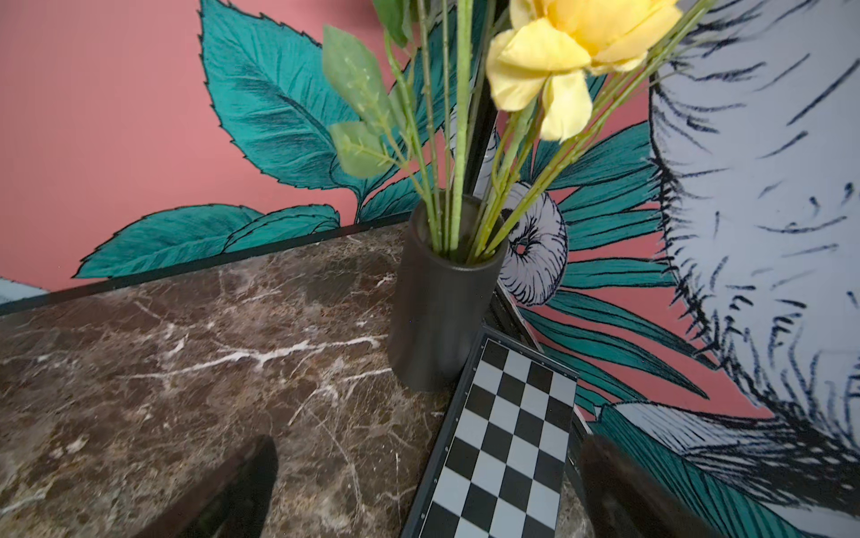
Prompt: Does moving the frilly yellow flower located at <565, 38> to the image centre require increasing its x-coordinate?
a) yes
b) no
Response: b

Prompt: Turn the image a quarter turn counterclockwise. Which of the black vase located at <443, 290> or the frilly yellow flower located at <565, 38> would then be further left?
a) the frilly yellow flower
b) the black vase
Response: a

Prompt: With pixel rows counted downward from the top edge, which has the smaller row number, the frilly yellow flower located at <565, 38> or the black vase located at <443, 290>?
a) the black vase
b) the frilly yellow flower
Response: b

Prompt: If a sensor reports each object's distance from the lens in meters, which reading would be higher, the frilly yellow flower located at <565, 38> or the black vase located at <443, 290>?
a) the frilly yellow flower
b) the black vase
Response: b

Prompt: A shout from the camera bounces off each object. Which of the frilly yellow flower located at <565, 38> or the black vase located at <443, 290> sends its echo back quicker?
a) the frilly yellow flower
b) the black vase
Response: a

